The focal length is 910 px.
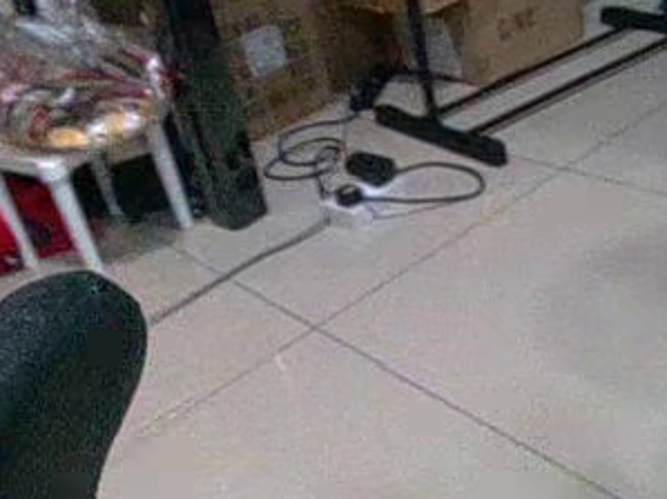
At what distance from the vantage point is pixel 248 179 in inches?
63.31

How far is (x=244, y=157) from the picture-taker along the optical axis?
159.4 cm

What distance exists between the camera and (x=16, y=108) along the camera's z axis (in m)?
1.393

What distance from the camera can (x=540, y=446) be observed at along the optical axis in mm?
1013

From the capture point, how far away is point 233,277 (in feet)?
4.836

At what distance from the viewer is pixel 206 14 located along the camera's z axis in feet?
4.836

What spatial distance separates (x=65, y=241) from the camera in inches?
65.63

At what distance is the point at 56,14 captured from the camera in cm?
137.8
